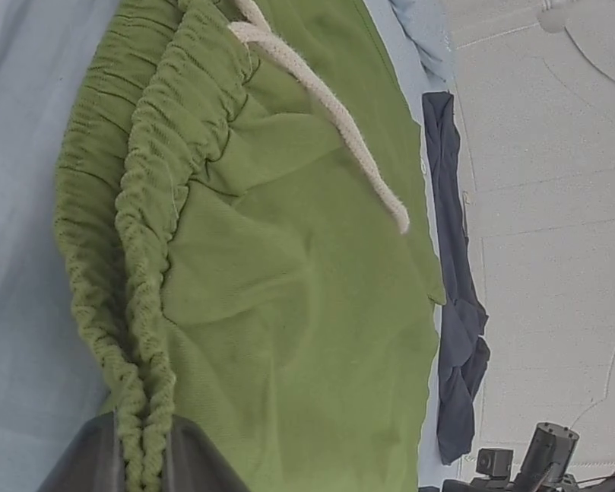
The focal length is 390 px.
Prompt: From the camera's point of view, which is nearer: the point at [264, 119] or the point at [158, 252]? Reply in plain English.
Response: Looking at the point at [264, 119] and the point at [158, 252], what sits nearer the lens is the point at [158, 252].

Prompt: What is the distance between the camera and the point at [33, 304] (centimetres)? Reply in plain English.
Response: The camera is separated from the point at [33, 304] by 8.2 centimetres.

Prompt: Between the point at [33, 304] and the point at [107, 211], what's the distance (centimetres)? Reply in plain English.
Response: From the point at [33, 304] to the point at [107, 211] it is 3.1 centimetres.

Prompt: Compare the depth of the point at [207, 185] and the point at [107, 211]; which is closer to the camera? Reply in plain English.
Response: Between the point at [207, 185] and the point at [107, 211], the one that comes first in depth is the point at [107, 211].

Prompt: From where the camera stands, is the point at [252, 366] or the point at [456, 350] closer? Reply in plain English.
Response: In the comparison between the point at [252, 366] and the point at [456, 350], the closer to the camera is the point at [252, 366].

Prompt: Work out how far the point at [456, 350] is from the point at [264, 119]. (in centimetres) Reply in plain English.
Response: Measured point to point, the point at [456, 350] and the point at [264, 119] are 57.4 centimetres apart.

